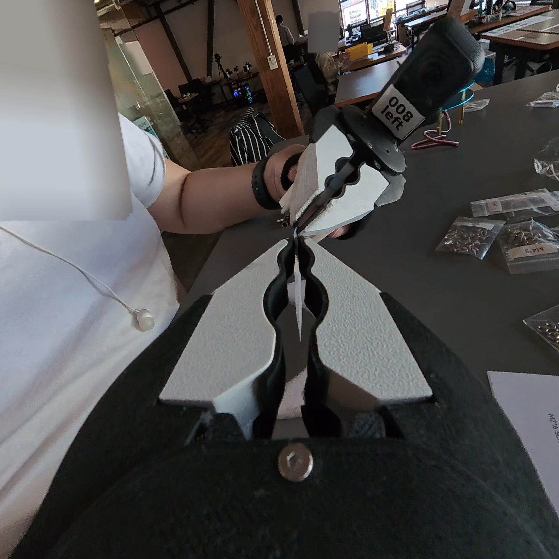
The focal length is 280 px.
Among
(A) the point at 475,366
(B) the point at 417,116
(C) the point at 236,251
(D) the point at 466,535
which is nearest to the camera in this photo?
(D) the point at 466,535

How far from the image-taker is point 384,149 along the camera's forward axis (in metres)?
0.23

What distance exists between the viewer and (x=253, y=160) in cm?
149.0

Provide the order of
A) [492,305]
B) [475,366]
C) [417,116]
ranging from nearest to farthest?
[475,366], [492,305], [417,116]

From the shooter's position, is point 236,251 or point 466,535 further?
point 236,251

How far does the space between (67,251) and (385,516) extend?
26.8 cm

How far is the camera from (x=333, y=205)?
163 mm

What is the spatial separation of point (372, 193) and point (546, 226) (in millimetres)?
170

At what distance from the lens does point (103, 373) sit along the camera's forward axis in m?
0.24

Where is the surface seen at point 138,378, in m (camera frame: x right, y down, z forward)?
(-0.034, 0.023, 0.073)

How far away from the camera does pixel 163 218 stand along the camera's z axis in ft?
1.37

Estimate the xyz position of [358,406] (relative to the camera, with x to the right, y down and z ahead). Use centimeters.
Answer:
(1.9, 2.9, 6.7)

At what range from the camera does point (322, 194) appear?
0.16 m

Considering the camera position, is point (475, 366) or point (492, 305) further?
point (492, 305)

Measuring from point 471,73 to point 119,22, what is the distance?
4.26 metres

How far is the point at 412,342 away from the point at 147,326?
246 mm

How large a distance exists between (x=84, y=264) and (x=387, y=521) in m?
0.27

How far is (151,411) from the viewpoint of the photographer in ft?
0.22

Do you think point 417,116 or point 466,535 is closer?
point 466,535

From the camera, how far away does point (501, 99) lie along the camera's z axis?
0.44 metres

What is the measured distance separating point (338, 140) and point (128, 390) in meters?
0.20

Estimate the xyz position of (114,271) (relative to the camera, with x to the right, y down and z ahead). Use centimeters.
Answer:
(-14.5, -0.9, 26.3)

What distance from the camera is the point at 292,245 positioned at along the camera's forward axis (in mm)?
127
